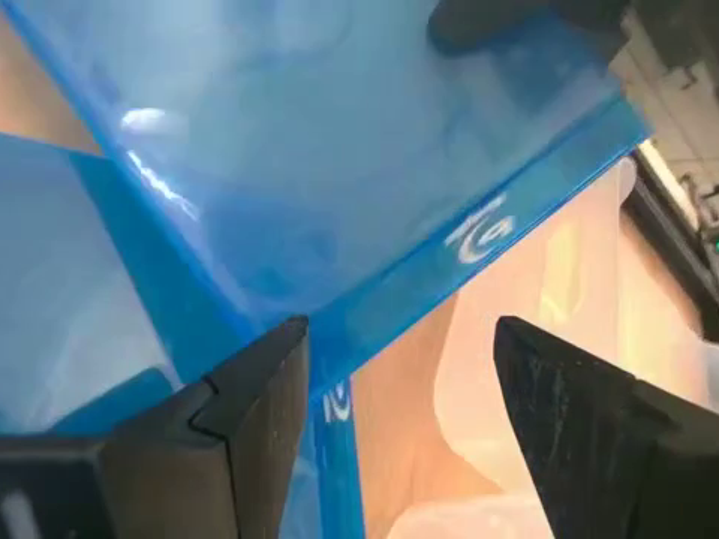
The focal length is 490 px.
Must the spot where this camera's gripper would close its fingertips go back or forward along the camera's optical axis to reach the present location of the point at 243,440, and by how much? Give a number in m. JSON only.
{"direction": "back", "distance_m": 0.044}

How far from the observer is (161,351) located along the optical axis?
0.138m

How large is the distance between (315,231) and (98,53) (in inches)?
3.28

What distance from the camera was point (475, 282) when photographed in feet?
0.845

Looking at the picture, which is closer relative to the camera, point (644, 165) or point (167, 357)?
point (167, 357)

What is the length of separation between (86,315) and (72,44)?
0.080 metres

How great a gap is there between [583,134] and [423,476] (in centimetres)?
13.9

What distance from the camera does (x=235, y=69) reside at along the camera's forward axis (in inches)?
5.96

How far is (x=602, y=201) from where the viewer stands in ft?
1.360

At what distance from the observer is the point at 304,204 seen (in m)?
0.147

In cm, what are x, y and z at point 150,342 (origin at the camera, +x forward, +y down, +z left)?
(13.7, 2.1, 5.9)

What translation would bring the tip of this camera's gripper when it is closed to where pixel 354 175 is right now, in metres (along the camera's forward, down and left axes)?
(0.042, -0.047, 0.011)

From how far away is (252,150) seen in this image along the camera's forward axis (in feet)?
0.486

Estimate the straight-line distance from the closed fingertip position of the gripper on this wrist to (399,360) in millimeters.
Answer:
97

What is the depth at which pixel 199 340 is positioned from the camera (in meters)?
0.142

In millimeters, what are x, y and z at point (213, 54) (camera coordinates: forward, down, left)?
(151, -67, 46)

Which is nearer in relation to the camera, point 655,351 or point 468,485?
point 468,485

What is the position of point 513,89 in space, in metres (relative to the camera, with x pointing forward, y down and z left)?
(0.155, -0.058, -0.049)

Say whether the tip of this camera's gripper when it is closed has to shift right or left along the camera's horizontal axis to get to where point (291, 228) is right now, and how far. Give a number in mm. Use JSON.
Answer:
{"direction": "left", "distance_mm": 30}

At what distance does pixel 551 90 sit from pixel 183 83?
11.6 cm

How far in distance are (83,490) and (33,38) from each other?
0.157 m

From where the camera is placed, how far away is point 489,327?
25.2 cm

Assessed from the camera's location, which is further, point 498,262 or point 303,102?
point 498,262

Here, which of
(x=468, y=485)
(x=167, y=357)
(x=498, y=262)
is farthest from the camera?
(x=498, y=262)

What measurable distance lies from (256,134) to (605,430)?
0.402ft

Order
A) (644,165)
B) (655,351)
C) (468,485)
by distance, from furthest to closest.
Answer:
(644,165)
(655,351)
(468,485)

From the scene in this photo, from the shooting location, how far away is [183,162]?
144 mm
